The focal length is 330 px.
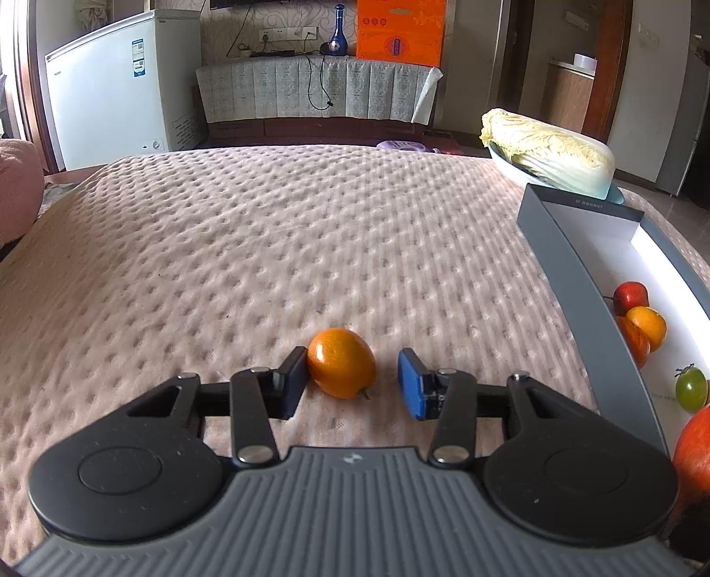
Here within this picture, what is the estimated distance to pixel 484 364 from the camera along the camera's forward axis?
6.86 inches

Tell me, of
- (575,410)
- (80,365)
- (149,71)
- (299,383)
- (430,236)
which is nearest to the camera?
(575,410)

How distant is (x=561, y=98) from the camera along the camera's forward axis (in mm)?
2392

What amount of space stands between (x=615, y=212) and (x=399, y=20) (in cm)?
144.2

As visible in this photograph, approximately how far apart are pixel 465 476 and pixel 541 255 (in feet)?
0.791

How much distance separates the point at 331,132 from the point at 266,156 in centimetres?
133.1

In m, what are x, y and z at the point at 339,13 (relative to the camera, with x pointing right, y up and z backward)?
(-0.079, 1.432, -1.374)

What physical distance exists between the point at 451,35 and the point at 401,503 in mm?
2141

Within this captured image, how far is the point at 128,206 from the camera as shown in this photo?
29.4 cm

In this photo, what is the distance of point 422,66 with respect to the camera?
1321mm

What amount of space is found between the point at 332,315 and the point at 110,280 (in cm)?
17.8

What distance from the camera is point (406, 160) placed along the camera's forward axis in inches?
15.29

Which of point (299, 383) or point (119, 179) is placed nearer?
point (299, 383)

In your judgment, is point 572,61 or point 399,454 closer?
point 399,454

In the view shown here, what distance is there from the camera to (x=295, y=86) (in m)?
1.419

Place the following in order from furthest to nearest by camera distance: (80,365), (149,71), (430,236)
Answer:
(149,71) > (430,236) > (80,365)

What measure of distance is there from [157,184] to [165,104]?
138.8 cm

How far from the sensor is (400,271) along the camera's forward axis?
0.764 ft

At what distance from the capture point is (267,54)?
1.578 m

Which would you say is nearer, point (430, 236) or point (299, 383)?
point (299, 383)

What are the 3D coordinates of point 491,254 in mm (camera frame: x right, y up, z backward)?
(113, 19, -255)

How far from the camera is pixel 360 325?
194 millimetres

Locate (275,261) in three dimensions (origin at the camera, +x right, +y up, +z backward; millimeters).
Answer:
(-56, 12, -234)
